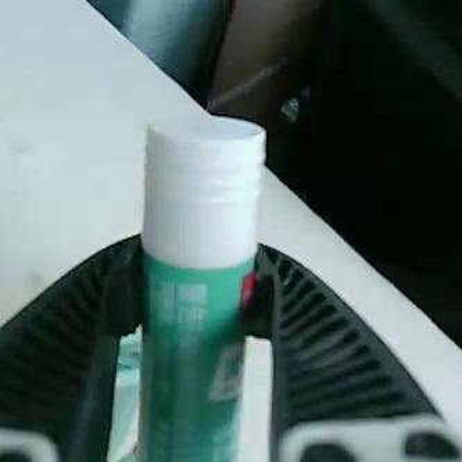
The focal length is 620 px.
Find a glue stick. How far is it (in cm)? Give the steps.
Location: (204, 163)
Opposite edges: (144, 299), (240, 304)
Span in the image = sqrt((240 - 144)**2 + (304 - 299)**2) = 96 px
Actual span ~ 1.9 cm
Depth = focal length * actual span / span in the image = 620 * 1.9 / 96 = 12.3 cm
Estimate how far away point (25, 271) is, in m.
0.454
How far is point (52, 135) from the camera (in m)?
0.543
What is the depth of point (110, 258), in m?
0.127
